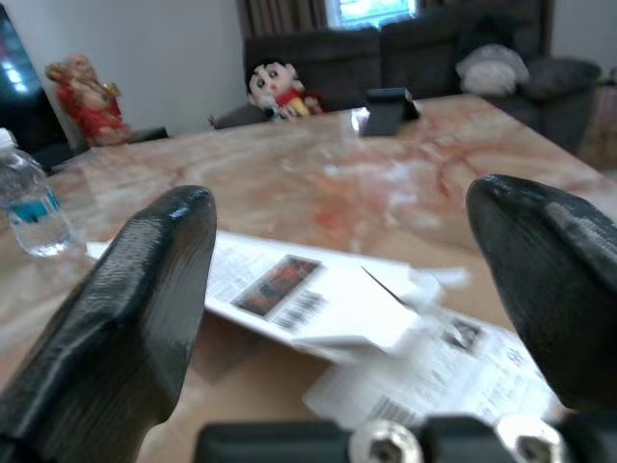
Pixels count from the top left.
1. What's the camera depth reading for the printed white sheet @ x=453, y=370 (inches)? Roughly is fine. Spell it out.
Eight inches
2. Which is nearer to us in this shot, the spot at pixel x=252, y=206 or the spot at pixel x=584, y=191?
The spot at pixel x=584, y=191
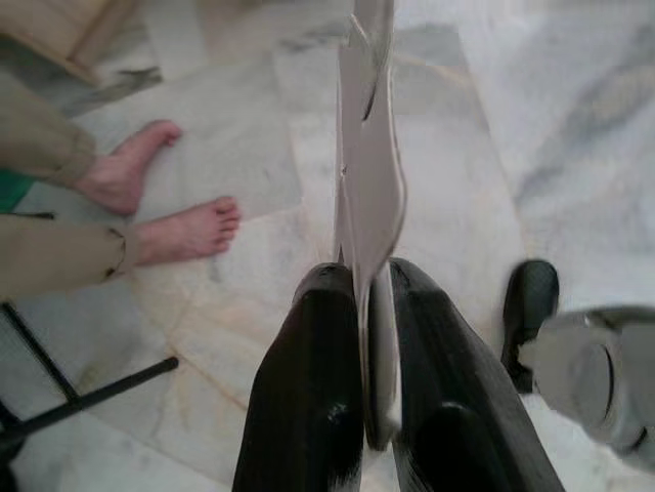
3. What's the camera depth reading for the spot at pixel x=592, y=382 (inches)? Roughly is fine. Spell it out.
Twelve inches
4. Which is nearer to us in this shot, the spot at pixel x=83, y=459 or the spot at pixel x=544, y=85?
The spot at pixel x=544, y=85
